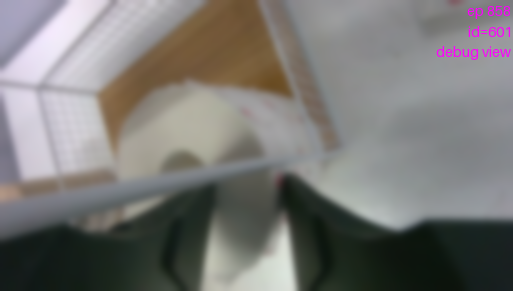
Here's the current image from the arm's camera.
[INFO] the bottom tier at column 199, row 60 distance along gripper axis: 16.9 centimeters
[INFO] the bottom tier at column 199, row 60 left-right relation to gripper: left
